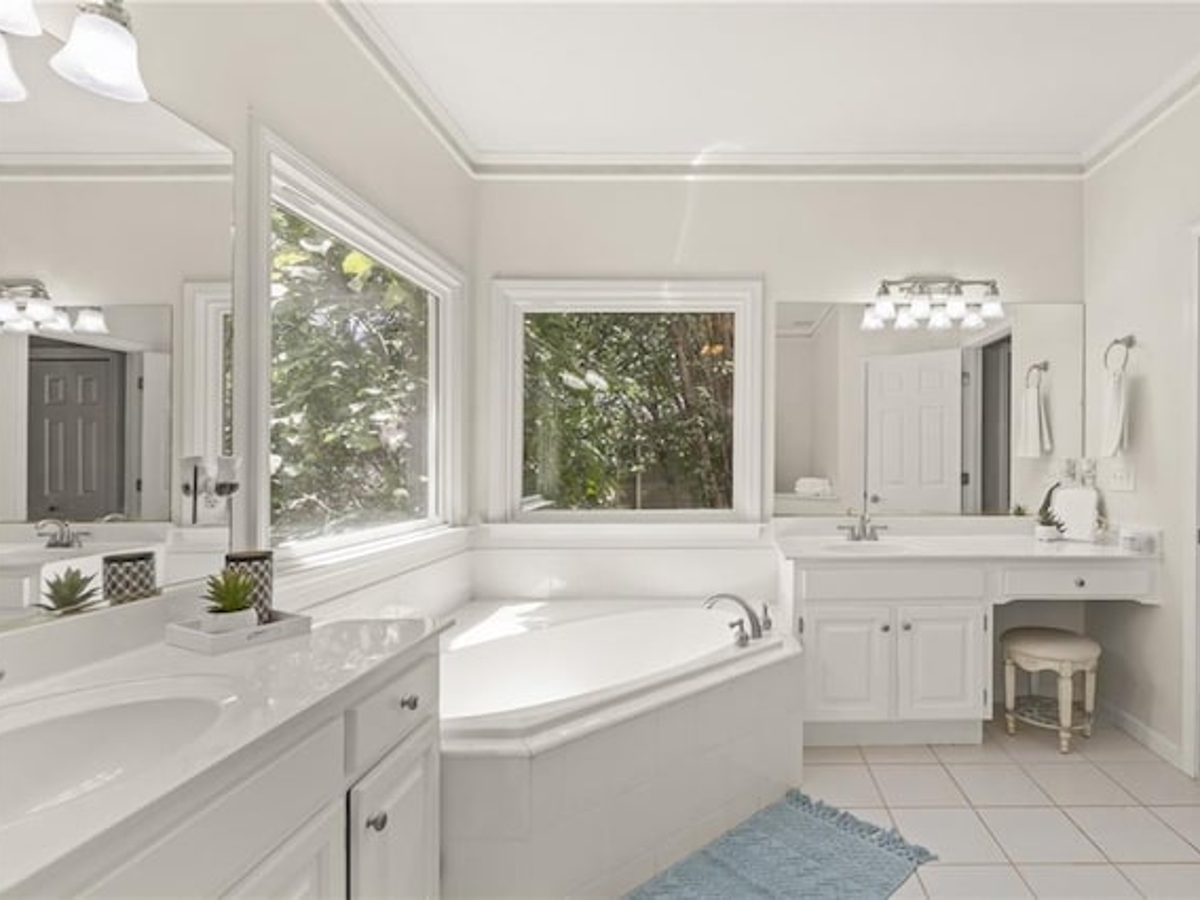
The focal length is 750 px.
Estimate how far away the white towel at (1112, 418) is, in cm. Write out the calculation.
Edges: (1119, 369), (1111, 457)
Real size ≈ 37.9 cm
Apparent size = √((1119 − 1111)² + (457 − 369)²) = 88 px
Distance = focal length × real size / apparent size = 750 × 37.9 / 88 = 323.0 cm
